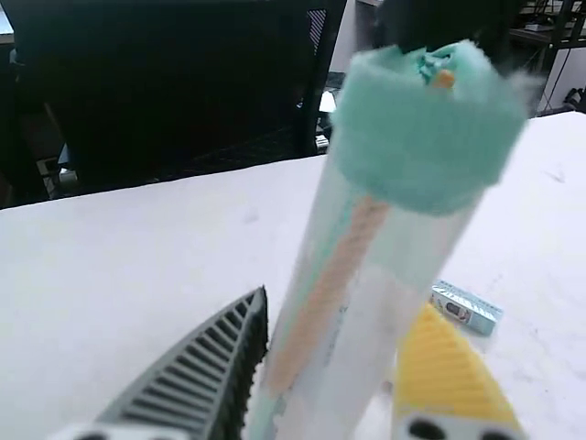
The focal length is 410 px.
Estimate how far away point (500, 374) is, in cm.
26.9
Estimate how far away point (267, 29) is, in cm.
59.8
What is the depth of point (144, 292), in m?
0.324
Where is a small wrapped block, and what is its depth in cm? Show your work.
Location: (464, 308)
Opposite edges: (456, 320), (471, 293)
Apparent size = √((471 − 456)² + (320 − 293)²) = 31 px
Actual size ≈ 2.3 cm
Depth = focal length × actual size / apparent size = 410 × 2.3 / 31 = 30.4 cm
